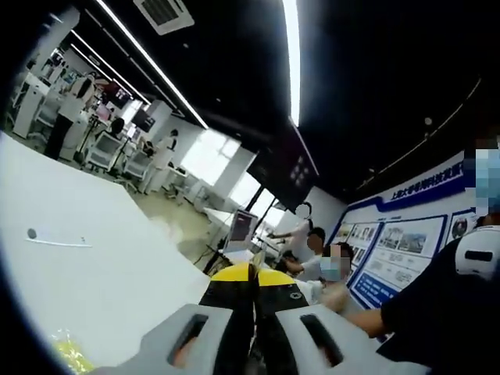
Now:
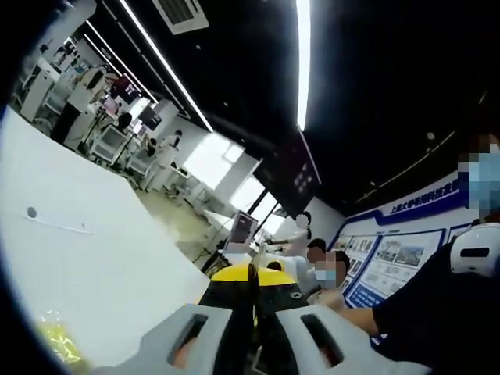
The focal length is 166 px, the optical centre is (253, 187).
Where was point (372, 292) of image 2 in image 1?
[377, 280]
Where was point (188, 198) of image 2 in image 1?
[188, 196]
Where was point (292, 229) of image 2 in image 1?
[294, 220]
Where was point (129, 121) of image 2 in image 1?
[122, 126]
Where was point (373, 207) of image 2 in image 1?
[374, 194]
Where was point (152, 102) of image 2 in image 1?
[145, 104]
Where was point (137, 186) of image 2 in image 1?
[135, 189]
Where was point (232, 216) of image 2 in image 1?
[232, 211]
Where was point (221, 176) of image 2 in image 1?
[219, 171]
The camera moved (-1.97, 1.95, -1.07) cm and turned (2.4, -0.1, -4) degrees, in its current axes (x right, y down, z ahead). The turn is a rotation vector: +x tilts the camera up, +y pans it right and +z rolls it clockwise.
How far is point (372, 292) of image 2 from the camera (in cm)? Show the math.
Same point in image 1: (377, 280)
Lens distortion: too large to triangulate
Depth ≈ 118.9 cm
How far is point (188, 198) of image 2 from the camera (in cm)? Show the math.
Same point in image 1: (188, 196)
Lens distortion: small
Corrected for the turn = (188, 196) rotated by (-2.4, 0.1, 4) degrees = (187, 198)
Shift in x = 187 - 188 = -1 px, too small to triangulate
Depth ≈ 484.2 cm
